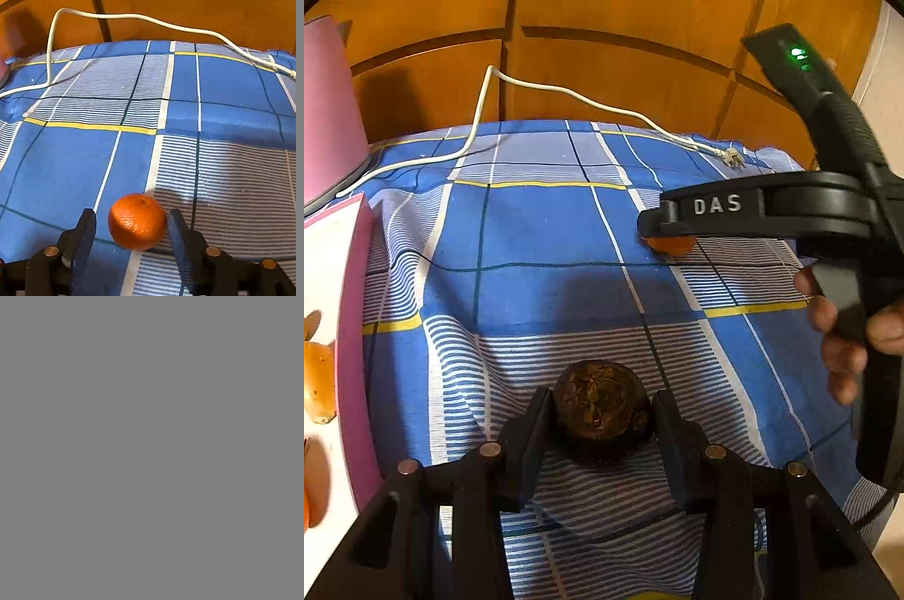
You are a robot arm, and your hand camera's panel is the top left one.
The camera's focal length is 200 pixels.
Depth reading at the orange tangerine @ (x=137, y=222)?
11.4 centimetres
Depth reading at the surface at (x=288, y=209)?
13.3 centimetres
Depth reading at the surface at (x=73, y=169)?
17.5 centimetres
